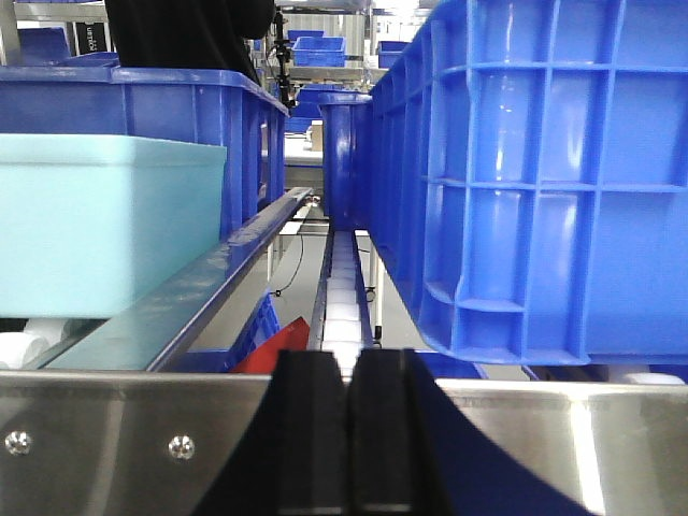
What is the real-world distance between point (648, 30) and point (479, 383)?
16.3 centimetres

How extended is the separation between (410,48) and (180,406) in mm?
243

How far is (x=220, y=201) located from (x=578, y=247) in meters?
0.37

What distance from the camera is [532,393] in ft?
0.64

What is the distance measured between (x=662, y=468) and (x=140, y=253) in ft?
0.92

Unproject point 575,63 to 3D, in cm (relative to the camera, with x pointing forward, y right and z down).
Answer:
(22.5, 9.8, -7.4)

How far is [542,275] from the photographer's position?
0.25m

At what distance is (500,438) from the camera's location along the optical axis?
0.19 m

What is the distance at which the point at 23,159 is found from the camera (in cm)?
28.4

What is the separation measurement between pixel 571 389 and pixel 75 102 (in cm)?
49.5

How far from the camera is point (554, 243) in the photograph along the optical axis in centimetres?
24.3

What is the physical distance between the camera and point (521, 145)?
236 mm

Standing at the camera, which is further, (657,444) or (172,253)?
(172,253)

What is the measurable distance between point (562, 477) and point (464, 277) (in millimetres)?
91

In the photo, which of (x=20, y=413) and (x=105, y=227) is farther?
(x=105, y=227)

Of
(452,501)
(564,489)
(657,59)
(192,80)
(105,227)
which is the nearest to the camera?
(452,501)

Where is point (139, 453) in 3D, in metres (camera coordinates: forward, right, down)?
(0.184, -0.069, 0.073)

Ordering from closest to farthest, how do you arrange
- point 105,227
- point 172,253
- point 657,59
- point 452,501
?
point 452,501, point 657,59, point 105,227, point 172,253

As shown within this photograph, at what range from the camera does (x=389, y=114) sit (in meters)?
0.47

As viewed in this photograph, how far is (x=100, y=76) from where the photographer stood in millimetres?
496

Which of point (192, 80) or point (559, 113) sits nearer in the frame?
point (559, 113)

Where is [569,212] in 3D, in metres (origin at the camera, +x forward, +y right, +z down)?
(0.240, 0.102, -0.013)

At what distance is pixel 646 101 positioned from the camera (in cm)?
23.2
